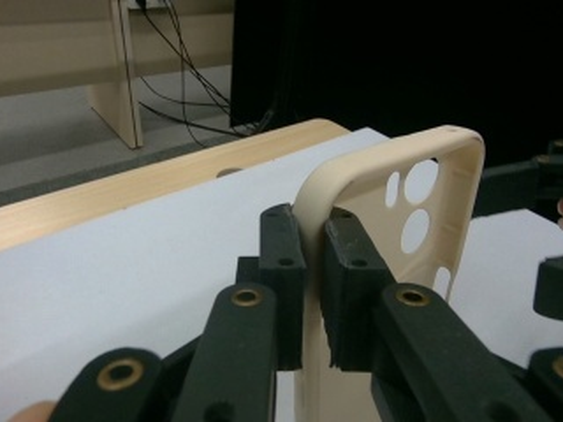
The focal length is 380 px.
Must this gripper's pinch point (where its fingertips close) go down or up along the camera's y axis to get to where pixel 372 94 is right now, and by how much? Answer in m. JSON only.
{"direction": "up", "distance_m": 0.387}

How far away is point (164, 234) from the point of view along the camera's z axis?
36.9cm

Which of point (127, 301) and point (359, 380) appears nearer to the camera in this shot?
point (359, 380)

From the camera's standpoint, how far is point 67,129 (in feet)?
6.106

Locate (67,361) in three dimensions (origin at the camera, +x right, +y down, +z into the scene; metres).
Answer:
(-0.147, 0.103, 0.257)

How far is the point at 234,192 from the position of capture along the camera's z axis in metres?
0.439

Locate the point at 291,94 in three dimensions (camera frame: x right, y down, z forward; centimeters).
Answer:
(3.7, -45.3, 147.7)

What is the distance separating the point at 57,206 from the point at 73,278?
141 millimetres

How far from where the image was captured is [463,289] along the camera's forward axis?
35.5cm

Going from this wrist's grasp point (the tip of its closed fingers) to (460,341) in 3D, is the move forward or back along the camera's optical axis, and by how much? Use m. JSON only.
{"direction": "back", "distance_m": 0.060}

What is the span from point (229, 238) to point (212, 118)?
1.807 metres

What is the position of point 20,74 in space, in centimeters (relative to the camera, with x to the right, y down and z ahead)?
(-93.6, -48.9, 133.7)

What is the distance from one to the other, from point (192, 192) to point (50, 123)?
184.9 centimetres

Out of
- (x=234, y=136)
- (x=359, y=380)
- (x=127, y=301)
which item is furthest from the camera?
(x=234, y=136)

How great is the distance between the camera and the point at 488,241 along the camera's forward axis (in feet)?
1.357

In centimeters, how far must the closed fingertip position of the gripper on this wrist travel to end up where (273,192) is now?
33.5

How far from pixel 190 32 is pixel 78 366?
1.633 meters

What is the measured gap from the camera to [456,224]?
0.618 ft

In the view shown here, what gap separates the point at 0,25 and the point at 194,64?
71.8 centimetres

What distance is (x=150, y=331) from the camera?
0.283m

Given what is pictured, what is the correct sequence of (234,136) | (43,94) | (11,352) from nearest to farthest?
(11,352) → (234,136) → (43,94)

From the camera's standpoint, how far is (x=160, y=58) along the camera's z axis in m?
1.609

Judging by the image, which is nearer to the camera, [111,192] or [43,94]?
[111,192]

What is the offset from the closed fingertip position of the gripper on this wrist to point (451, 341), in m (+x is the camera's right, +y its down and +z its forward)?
(0.017, 0.011, -0.060)

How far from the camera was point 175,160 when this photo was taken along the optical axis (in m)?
0.515

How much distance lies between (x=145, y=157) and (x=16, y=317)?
1.534 metres

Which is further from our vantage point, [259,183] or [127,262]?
[259,183]
